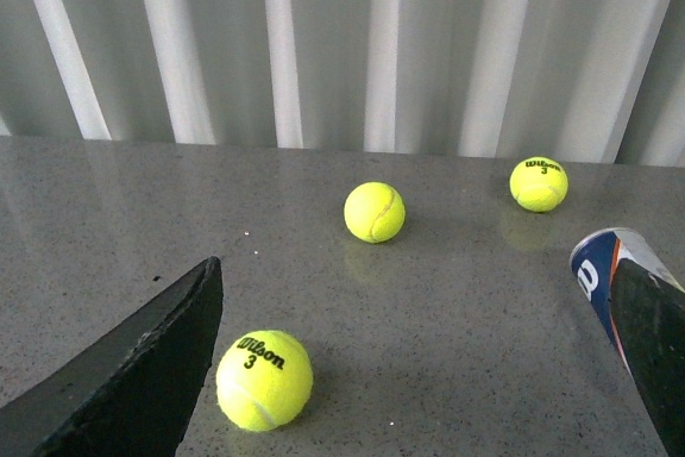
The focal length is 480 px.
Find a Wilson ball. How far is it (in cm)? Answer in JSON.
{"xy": [264, 379], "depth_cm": 31.4}
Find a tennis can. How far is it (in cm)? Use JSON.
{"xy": [598, 269], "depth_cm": 39.0}
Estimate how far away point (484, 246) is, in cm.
54.1
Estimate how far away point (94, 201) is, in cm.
57.6
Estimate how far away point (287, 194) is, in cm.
61.4
